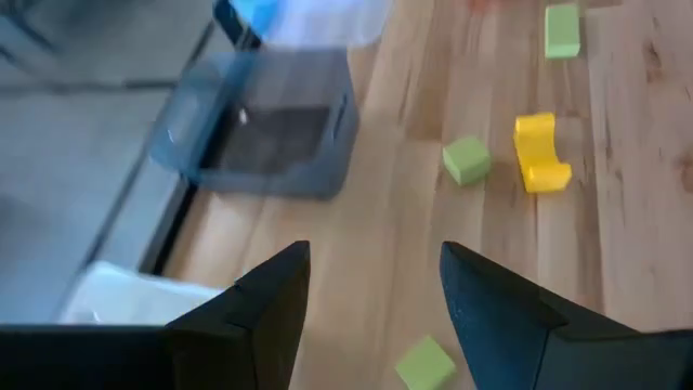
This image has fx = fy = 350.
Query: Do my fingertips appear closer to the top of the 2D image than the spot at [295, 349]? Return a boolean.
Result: true
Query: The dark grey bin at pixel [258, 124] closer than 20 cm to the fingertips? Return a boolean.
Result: false
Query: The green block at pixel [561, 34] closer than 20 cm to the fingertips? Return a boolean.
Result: false
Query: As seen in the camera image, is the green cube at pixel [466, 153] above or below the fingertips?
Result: above
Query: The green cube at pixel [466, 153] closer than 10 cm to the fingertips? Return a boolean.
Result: false
